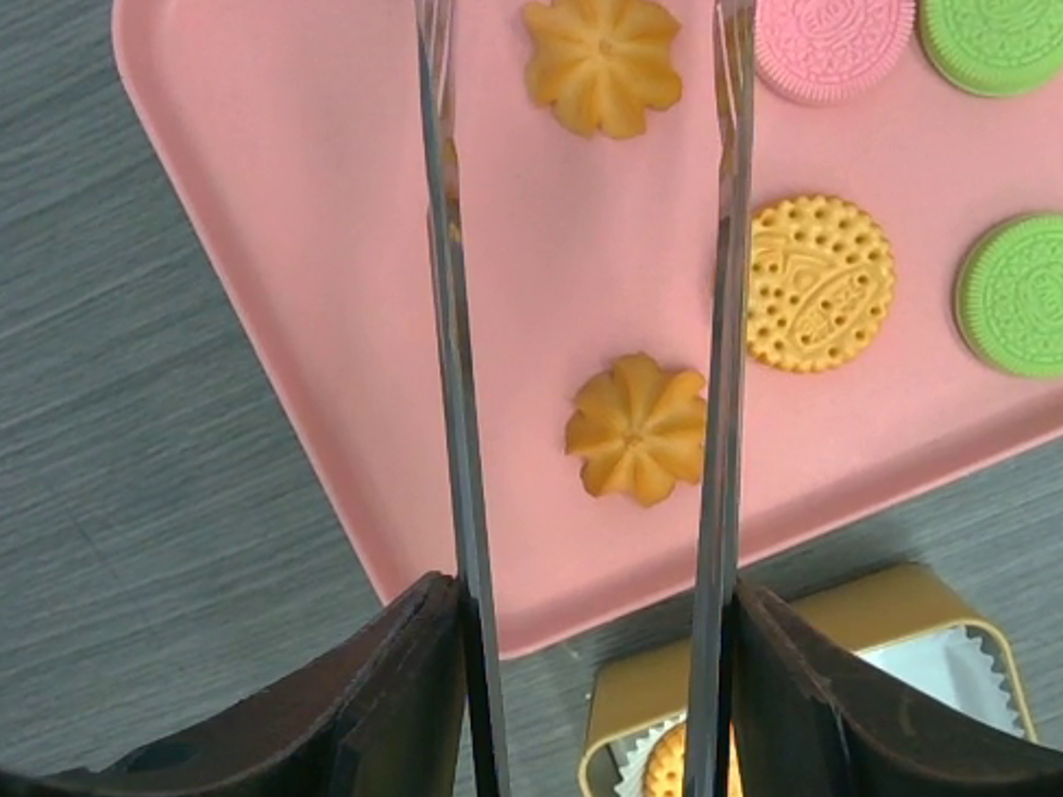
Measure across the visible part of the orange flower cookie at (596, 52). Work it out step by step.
Real size ~ 3.6 cm
Opposite edges: (534, 55), (668, 50)
Apparent size = sqrt((668 - 534)**2 + (55 - 50)**2) = 134 px
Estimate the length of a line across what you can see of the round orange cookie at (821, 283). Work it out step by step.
Real size ~ 4.6 cm
Opposite edges: (815, 370), (827, 197)
Apparent size = sqrt((827 - 815)**2 + (370 - 197)**2) = 173 px
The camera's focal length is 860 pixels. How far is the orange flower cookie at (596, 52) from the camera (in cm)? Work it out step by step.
Distance = focal length * real size / apparent size = 860 * 3.6 / 134 = 23.1 cm
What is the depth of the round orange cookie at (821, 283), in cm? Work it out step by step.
Distance = focal length * real size / apparent size = 860 * 4.6 / 173 = 22.9 cm
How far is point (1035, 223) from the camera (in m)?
0.227
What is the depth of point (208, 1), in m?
0.231
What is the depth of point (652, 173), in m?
0.236
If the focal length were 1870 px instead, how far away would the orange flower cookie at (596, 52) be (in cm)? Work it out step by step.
Distance = focal length * real size / apparent size = 1870 * 3.6 / 134 = 50.2 cm
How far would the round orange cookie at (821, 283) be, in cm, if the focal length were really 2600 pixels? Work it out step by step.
Distance = focal length * real size / apparent size = 2600 * 4.6 / 173 = 69.1 cm
